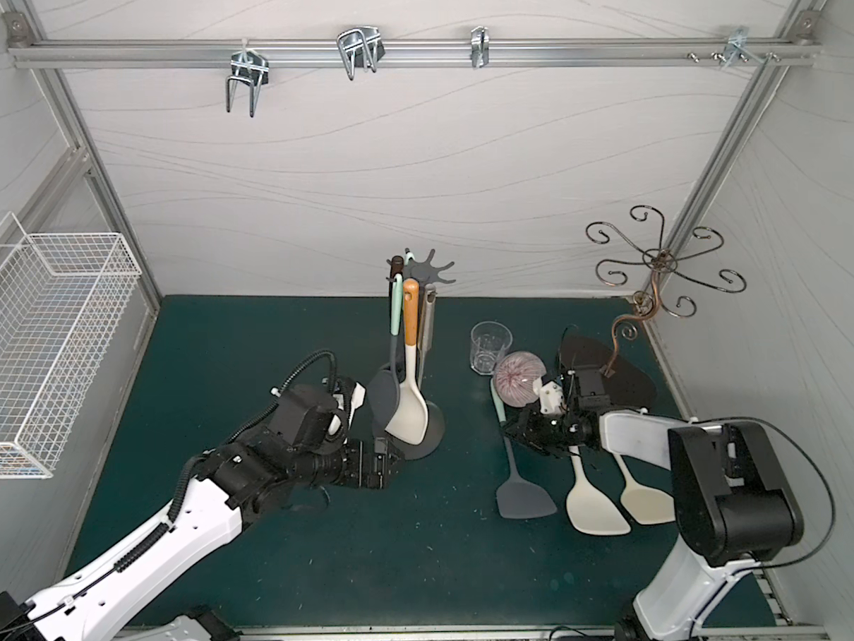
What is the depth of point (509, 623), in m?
0.80
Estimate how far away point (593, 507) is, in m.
0.89
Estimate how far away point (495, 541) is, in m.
0.88
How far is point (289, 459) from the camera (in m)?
0.58
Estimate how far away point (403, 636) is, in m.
0.78
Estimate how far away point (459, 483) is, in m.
0.93
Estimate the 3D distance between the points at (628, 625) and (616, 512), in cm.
22.9
